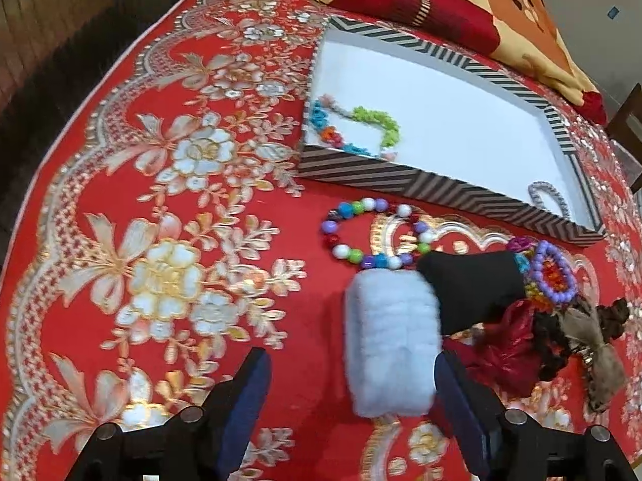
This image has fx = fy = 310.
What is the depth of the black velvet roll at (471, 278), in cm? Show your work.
Real size ~ 4.5 cm
Edge pixels: (464, 254), (484, 322)
Size in pixels = sqrt((484 - 464)**2 + (322 - 254)**2) = 71 px
Distance from the camera = focal length * real size / size in pixels = 310 * 4.5 / 71 = 19.6 cm
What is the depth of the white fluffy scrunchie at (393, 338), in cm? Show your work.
Real size ~ 7.6 cm
Edge pixels: (392, 271), (392, 413)
Size in pixels = 413 - 271 = 142 px
Distance from the camera = focal length * real size / size in pixels = 310 * 7.6 / 142 = 16.6 cm
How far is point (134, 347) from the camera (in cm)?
15.3
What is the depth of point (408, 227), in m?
0.23
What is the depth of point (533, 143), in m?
0.33
